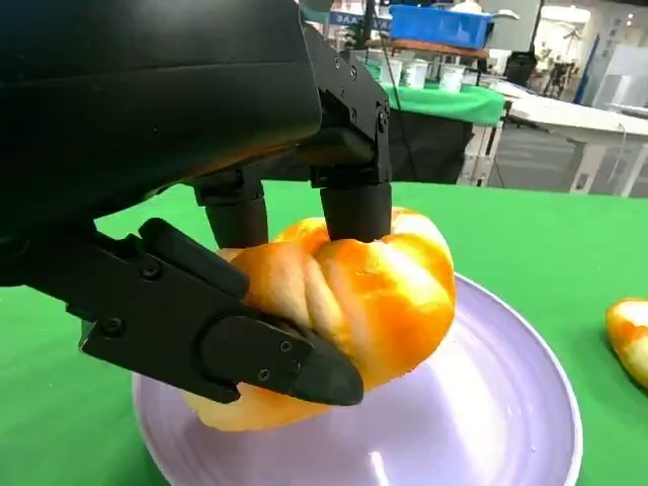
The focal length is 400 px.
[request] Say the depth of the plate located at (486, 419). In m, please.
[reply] 0.182 metres
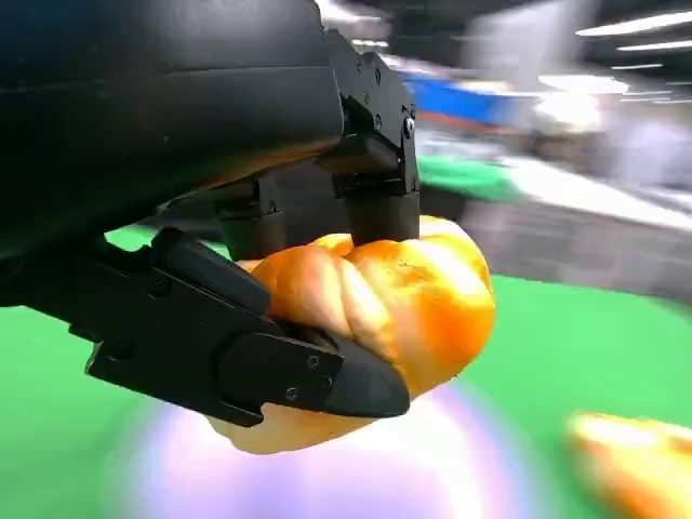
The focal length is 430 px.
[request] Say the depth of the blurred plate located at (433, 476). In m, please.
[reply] 0.238 metres
